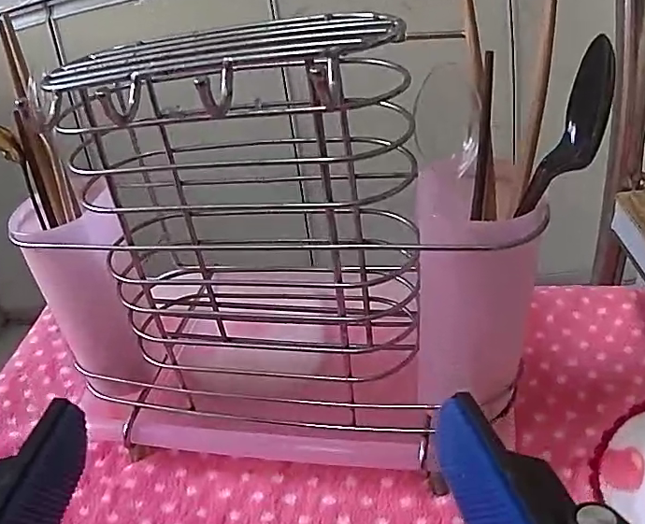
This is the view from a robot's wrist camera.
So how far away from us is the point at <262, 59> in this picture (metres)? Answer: 0.194 m
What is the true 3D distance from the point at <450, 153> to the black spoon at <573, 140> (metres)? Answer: 0.833 m
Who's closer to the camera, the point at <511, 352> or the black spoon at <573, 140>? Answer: the black spoon at <573, 140>
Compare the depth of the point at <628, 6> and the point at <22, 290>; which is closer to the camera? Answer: the point at <628, 6>
